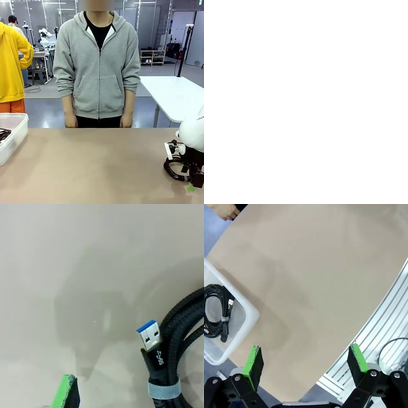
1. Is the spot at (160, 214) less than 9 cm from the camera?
Nope.
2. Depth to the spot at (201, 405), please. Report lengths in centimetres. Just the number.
15.0
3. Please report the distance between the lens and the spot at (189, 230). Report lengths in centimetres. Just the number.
12.4
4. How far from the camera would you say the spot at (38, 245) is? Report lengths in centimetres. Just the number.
14.2
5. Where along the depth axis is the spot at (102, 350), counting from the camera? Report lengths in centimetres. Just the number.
15.2
